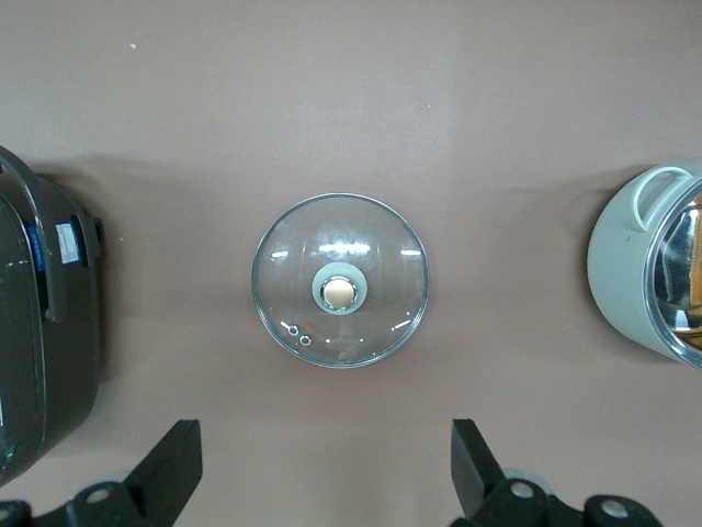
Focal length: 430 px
Find the depth of the surface at x=260, y=30.
A) 10.8 inches
B) 5.6 inches
C) 20.7 inches
D) 39.8 inches
C
Depth estimate for the surface at x=580, y=91, please.
A) 37.7 inches
B) 6.7 inches
C) 11.9 inches
D) 21.2 inches
D
For this image, determine the depth of the surface at x=173, y=62.
A) 29.6 inches
B) 20.9 inches
B
